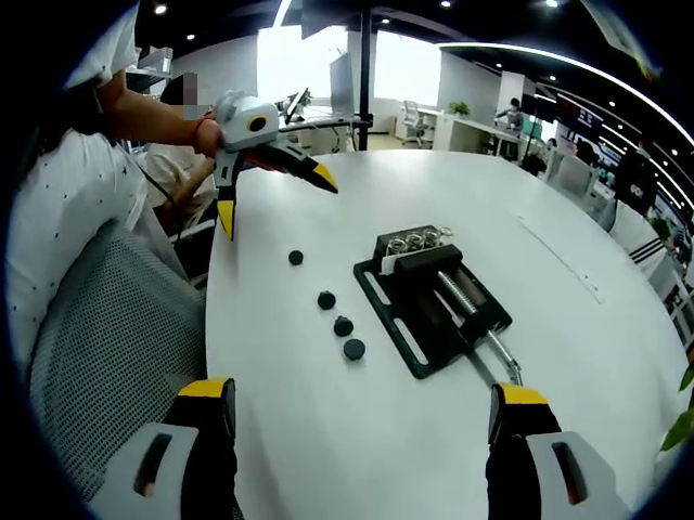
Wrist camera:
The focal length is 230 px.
Prompt: If you stretched a string from the surface at (x=286, y=262) straight to the stoppers at (x=342, y=326), how long would it be, in inches? Answer in a sentence.
Response: The distance is about 4.9 inches.

Prompt: What's the depth of the stoppers at (x=342, y=326) in this frame, in inches? Tell me briefly.
Response: Close to 8.2 inches.

Prompt: Please verify whether the lens is less than 7 inches from the vise at (x=434, y=291). Reply YES or NO.
Response: NO.

Prompt: Estimate how far from the lens the surface at (x=229, y=270) is. (Unit: inches) Tell me briefly.
Response: 10.6 inches or so.

Prompt: What's the as-the-crow-flies distance from the surface at (x=324, y=460) to the vise at (x=434, y=291), in inches? Tell me briefly.
Response: approx 7.6 inches

Prompt: Depth estimate for the surface at (x=286, y=262), please. (Unit: inches) Tell me briefly.
Response: Somewhere near 11.2 inches.

Prompt: In the actual world, the surface at (x=435, y=183) is how far from the surface at (x=243, y=260), in inches? Answer in a sentence.
Response: The distance is about 17.7 inches.

